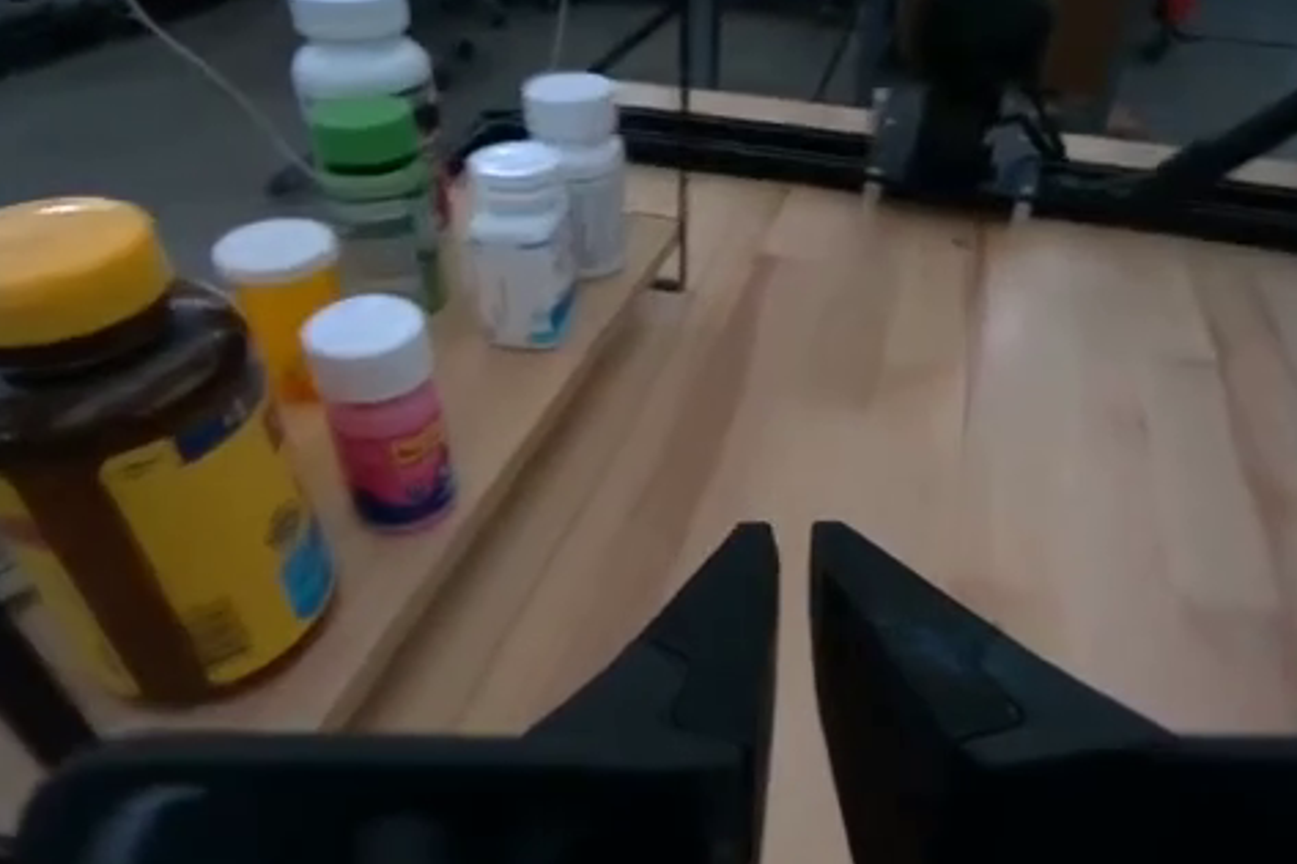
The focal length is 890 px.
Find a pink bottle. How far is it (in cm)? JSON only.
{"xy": [368, 344], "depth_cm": 27.7}
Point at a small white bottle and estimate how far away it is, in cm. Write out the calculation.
Location: (568, 97)
Endpoints: (564, 74), (598, 274)
Size in pixels = √((598 − 564)² + (274 − 74)²) = 203 px
Actual size ≈ 9.8 cm
Distance = focal length × actual size ÷ size in pixels = 890 × 9.8 ÷ 203 = 43.0 cm
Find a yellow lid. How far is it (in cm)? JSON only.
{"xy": [45, 270], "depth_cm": 19.3}
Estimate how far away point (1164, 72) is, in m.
3.203
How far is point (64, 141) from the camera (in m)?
2.671
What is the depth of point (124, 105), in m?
2.895
